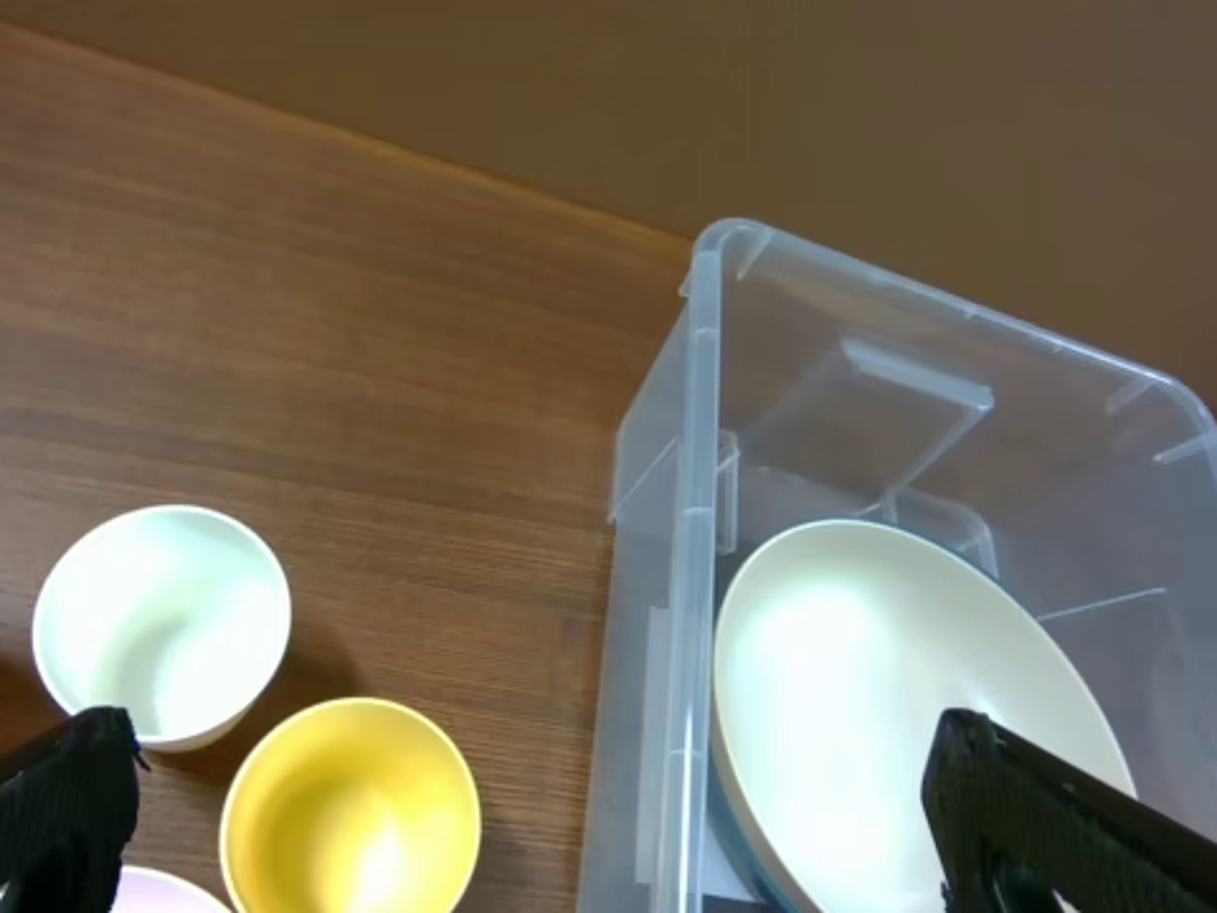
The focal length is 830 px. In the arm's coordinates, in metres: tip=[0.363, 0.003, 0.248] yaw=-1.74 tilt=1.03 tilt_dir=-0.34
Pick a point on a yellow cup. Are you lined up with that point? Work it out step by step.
Yellow cup: pixel (351, 802)
Where the gripper would land if lowered straight down: (337, 889)
Error right in the image ≈ 0.000 m
Error up in the image ≈ 0.029 m
Image right, in the arm's axes = (cos(yaw), sin(yaw)) = (cos(-1.74), sin(-1.74)) = (-0.168, -0.986)
Image up, in the arm's axes = (-sin(yaw), cos(yaw)) = (0.986, -0.168)
Move = error right × image right + error up × image up = 0.000 × (-0.168, -0.986) + 0.029 × (0.986, -0.168) = (0.029, -0.005) m
Goal = tip + move = (0.363, 0.003) + (0.029, -0.005) = (0.392, -0.002) m
Distance to move = √(0.029² + (-0.005)²) = 0.029 m
Lined up (within 0.02 m)? 0.029 ≥ 0.02, so no
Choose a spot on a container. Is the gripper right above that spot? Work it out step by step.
Container: pixel (853, 396)
Where the gripper would land if lowered straight down: (337, 889)
Error right in the image ≈ 0.220 m
Error up in the image ≈ 0.224 m
Image right, in the arm's axes = (cos(yaw), sin(yaw)) = (cos(-1.74), sin(-1.74)) = (-0.168, -0.986)
Image up, in the arm's axes = (-sin(yaw), cos(yaw)) = (0.986, -0.168)
Move = error right × image right + error up × image up = 0.220 × (-0.168, -0.986) + 0.224 × (0.986, -0.168) = (0.184, -0.255) m
Goal = tip + move = (0.363, 0.003) + (0.184, -0.255) = (0.547, -0.252) m
Distance to move = √(0.184² + (-0.255)²) = 0.314 m
Lined up (within 0.02 m)? 0.314 ≥ 0.02, so no
